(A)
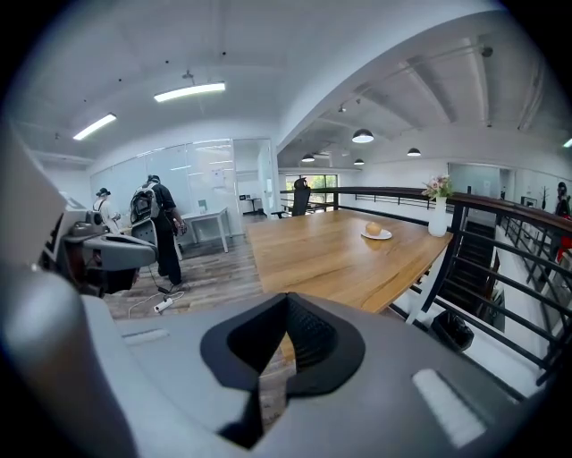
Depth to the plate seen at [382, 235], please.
58 centimeters

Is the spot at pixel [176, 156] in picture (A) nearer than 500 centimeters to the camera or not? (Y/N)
Y

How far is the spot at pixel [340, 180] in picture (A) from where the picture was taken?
724 centimeters

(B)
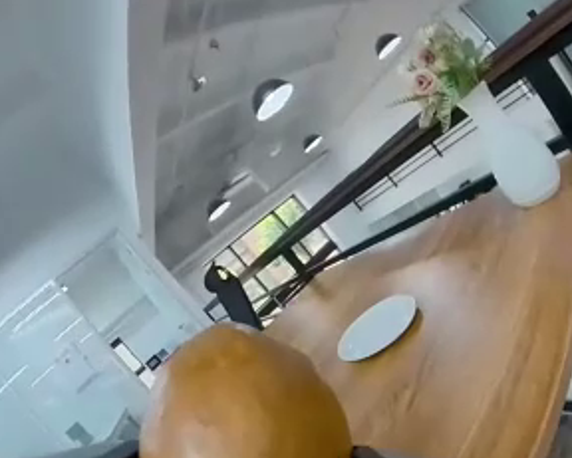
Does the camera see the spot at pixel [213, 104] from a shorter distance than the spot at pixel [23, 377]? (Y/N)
N

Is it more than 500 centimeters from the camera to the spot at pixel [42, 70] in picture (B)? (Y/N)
N

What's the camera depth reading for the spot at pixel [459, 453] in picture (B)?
19 centimeters

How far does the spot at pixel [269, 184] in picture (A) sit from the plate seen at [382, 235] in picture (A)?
343 centimeters

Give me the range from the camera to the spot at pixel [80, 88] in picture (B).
205 centimeters

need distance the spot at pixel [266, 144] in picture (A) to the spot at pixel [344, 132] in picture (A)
370 centimeters

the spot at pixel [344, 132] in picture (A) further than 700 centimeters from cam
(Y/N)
N

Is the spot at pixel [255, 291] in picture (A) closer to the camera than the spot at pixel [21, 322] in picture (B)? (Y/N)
Y

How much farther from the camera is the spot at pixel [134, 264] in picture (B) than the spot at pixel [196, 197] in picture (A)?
52 centimeters

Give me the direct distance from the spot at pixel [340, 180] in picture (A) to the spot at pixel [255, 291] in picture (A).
756 centimeters

